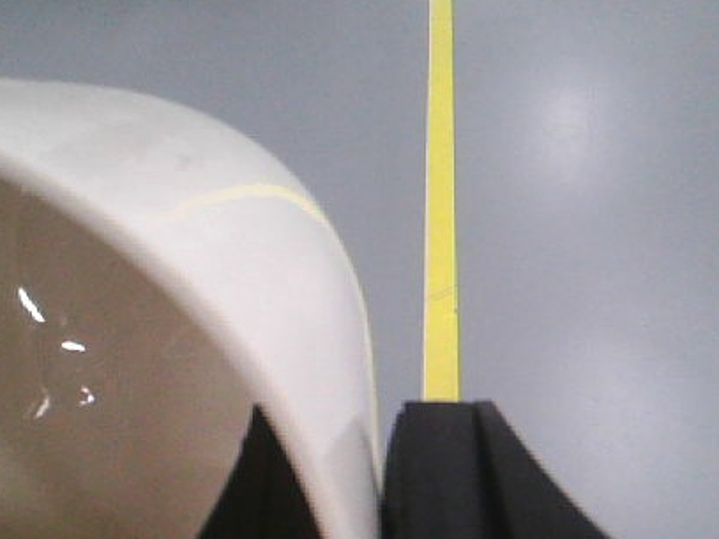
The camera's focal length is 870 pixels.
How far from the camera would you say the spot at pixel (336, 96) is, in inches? 72.8 in
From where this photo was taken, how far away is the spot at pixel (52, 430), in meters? 0.186 m
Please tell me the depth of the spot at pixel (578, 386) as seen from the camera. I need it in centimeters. 131.2 cm
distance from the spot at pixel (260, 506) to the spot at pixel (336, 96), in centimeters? 180.1 cm
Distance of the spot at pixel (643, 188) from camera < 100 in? Yes
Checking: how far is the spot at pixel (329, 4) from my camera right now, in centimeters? 211.3 cm
